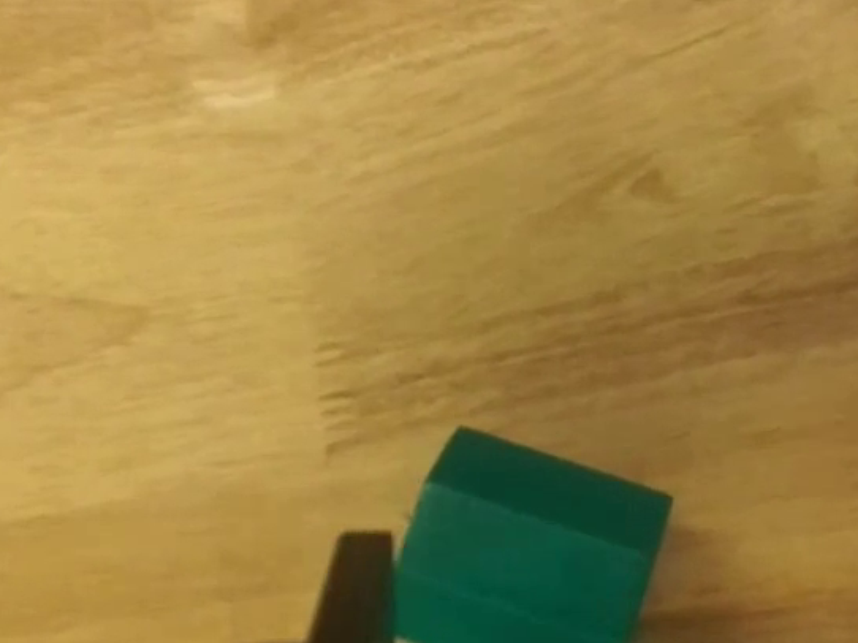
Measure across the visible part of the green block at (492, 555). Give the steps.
Real size ≈ 3.7 cm
Edge pixels: (410, 528), (639, 605)
Apparent size = √((639 − 410)² + (605 − 528)²) = 242 px
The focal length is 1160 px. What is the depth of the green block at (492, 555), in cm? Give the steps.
Depth = focal length × real size / apparent size = 1160 × 3.7 / 242 = 17.7 cm
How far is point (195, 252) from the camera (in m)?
0.235
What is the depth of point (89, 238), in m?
0.238
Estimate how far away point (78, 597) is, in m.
0.227
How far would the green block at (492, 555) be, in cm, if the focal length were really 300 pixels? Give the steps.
Depth = focal length × real size / apparent size = 300 × 3.7 / 242 = 4.6 cm
